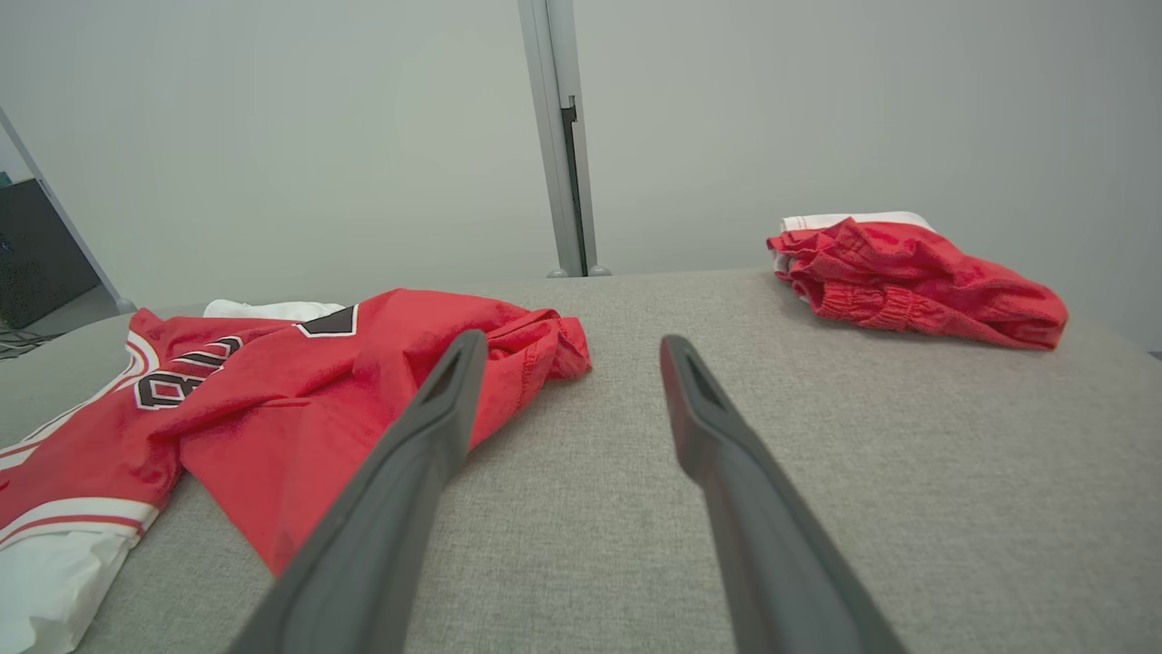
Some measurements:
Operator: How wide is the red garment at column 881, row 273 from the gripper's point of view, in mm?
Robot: approximately 63 millimeters
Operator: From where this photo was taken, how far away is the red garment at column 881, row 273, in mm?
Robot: approximately 275 millimeters
